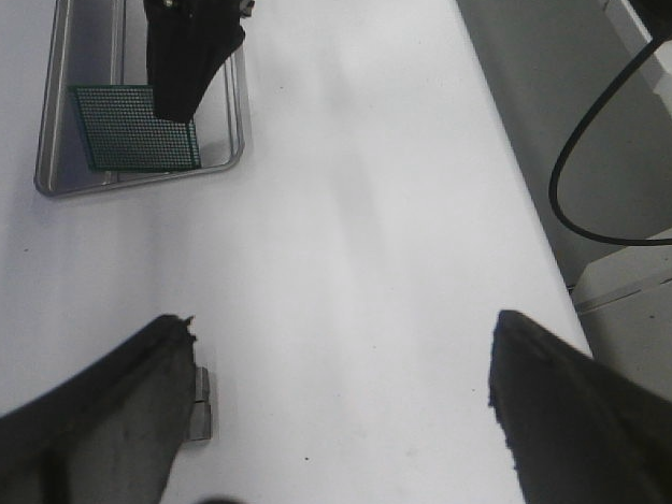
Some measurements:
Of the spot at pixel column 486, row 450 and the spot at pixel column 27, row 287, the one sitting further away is the spot at pixel column 27, row 287.
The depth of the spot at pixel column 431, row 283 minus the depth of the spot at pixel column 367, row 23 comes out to -0.090 m.
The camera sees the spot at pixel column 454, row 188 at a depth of 0.348 m.
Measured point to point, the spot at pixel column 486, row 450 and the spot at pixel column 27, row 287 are 0.295 m apart.
